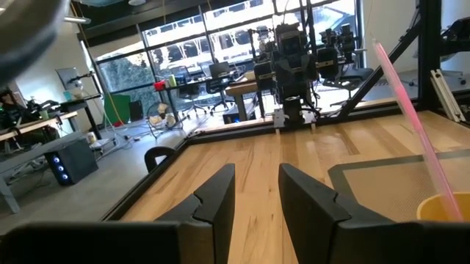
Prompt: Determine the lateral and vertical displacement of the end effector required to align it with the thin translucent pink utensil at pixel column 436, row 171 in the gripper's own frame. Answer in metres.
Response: In the gripper's own frame, pointing the fingers straight at the thin translucent pink utensil at pixel column 436, row 171 calls for a shift of 0.15 metres right and 0.04 metres down.

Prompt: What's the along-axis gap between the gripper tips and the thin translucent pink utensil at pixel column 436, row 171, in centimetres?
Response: The forward offset of the thin translucent pink utensil at pixel column 436, row 171 from the gripper's fingertips along the gripper's pointing direction is 7 centimetres.

